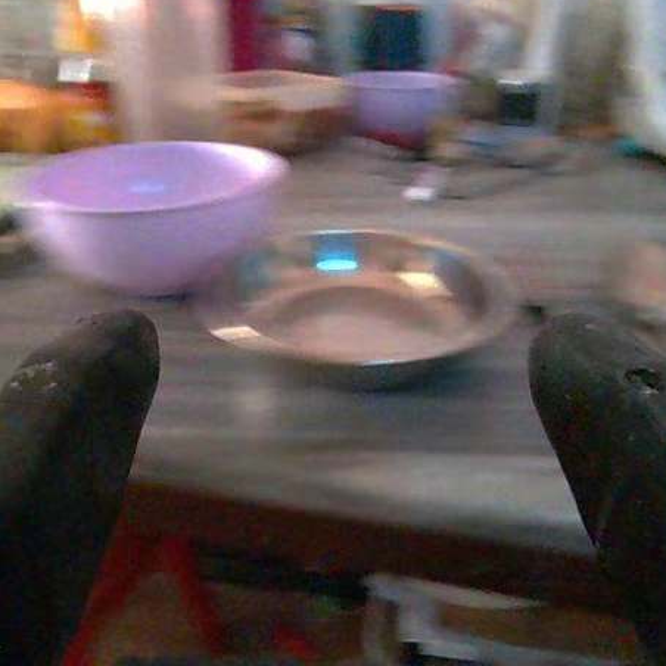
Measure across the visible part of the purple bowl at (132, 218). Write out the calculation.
True span ≈ 13.2 cm
Edge pixels: (21, 218), (265, 218)
Span in pixels = 265 - 21 = 244 px
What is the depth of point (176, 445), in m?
0.237
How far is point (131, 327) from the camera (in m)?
0.093
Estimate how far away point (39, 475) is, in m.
0.061
